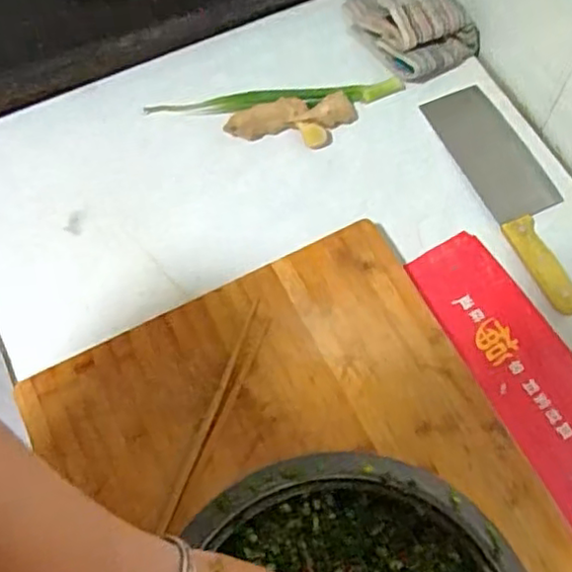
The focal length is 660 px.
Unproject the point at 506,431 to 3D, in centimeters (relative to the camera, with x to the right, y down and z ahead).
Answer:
(19.6, 12.9, 57.2)

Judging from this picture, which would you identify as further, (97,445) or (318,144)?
(318,144)

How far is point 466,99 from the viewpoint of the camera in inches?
29.82

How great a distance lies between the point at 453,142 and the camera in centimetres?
75.9

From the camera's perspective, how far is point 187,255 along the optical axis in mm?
688

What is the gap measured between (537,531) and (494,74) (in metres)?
0.52

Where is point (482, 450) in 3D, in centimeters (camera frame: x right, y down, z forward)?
(17.1, 14.3, 56.0)

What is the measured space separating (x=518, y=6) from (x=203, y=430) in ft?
1.83

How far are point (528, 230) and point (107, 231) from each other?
436mm

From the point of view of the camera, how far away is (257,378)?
59.7 centimetres

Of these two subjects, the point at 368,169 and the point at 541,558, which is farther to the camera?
the point at 368,169

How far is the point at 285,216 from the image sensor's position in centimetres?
69.6

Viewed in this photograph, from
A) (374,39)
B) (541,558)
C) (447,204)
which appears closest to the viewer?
(541,558)

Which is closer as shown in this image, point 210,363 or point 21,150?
point 210,363

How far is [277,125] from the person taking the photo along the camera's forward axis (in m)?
0.73

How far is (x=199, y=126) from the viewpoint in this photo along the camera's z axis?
0.75 m

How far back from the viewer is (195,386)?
597 mm

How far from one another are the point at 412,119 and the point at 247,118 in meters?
0.18

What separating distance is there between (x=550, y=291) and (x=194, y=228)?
14.51 inches

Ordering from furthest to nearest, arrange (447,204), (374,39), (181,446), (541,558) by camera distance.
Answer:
(374,39) > (447,204) > (181,446) > (541,558)

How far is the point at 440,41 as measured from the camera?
74.2 centimetres

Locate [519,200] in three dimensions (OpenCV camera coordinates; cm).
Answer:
(26.2, -9.7, 73.0)

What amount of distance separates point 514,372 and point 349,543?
252 millimetres
